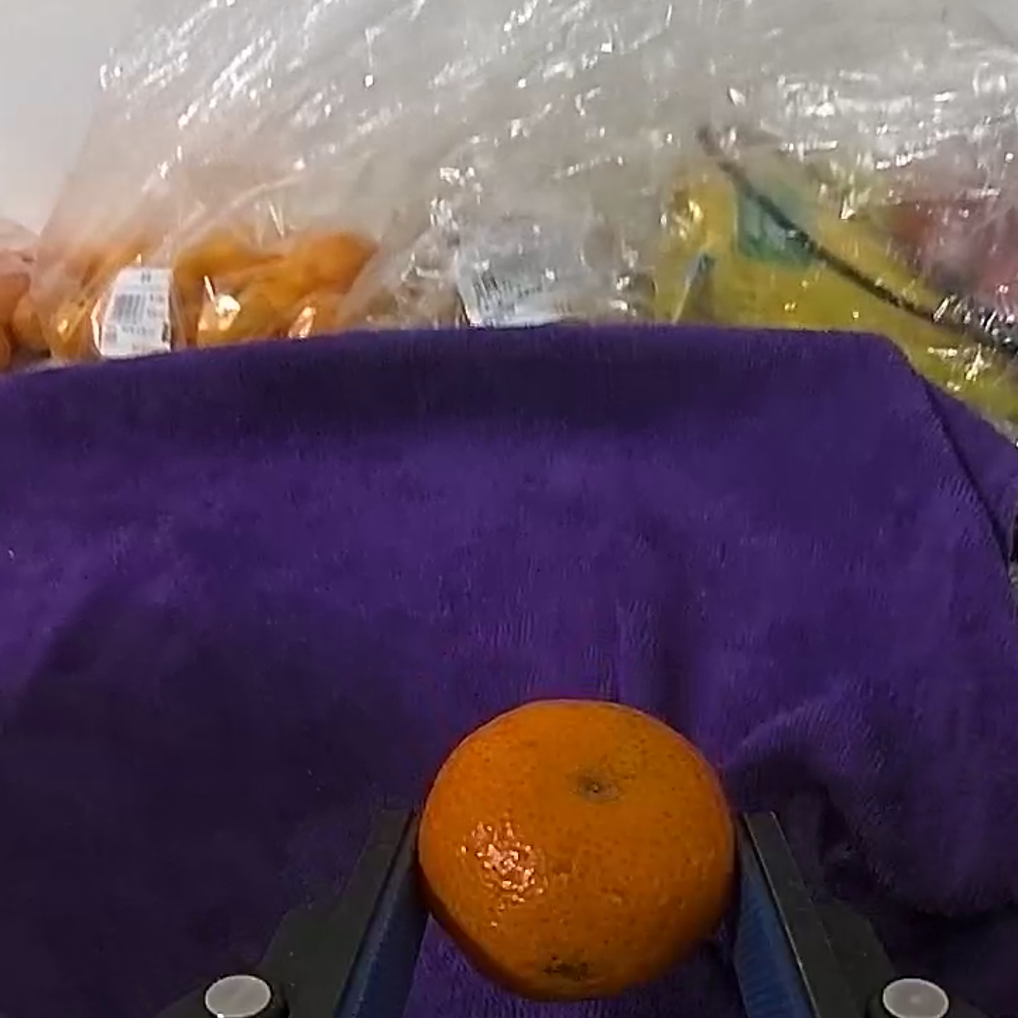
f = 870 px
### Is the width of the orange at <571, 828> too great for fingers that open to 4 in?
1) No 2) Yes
1

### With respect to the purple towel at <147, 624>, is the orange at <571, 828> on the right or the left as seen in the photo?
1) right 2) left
1

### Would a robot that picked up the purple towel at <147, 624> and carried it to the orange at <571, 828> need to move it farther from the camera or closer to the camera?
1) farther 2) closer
2

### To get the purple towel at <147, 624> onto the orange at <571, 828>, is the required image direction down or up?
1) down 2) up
1

